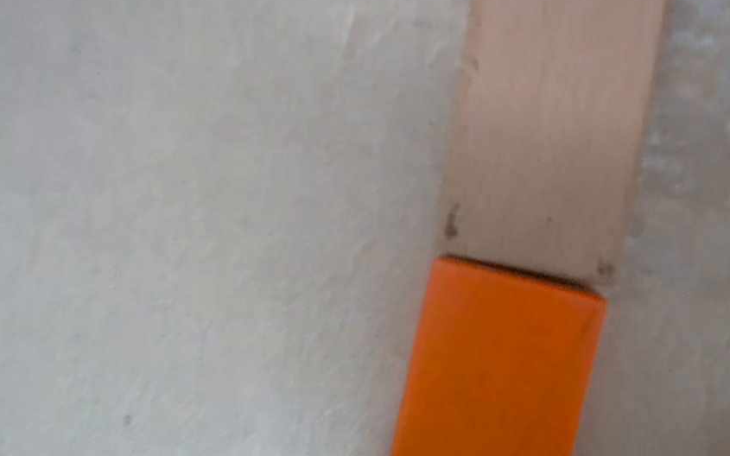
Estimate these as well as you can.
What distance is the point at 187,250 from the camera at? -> approx. 0.117 m
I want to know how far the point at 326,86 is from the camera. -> approx. 0.111 m
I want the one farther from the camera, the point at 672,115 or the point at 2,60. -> the point at 2,60
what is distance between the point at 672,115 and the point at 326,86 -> approx. 0.062 m
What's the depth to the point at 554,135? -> approx. 0.087 m
